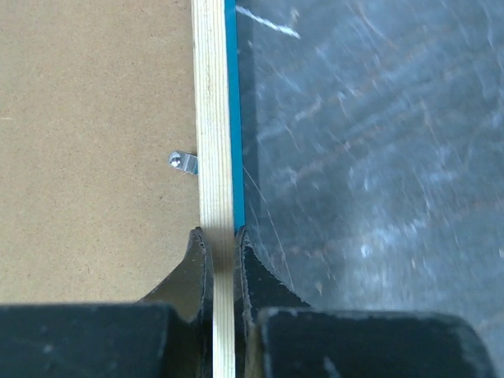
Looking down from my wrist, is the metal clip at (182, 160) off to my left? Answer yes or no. Yes.
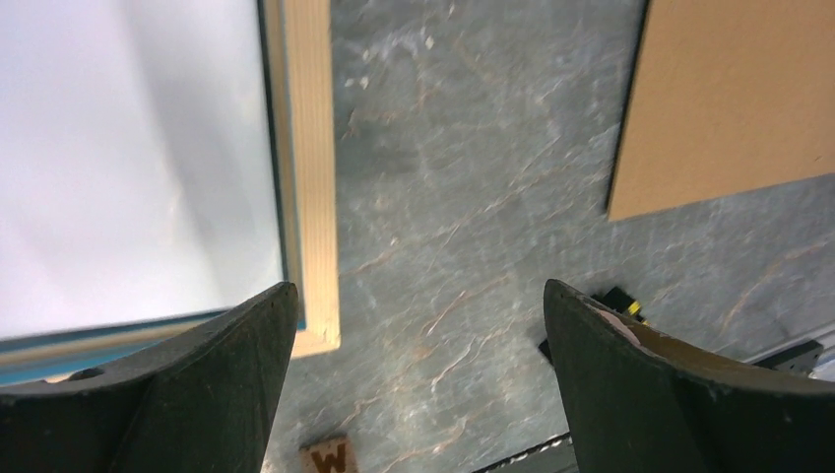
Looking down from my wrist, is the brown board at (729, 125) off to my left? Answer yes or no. No.
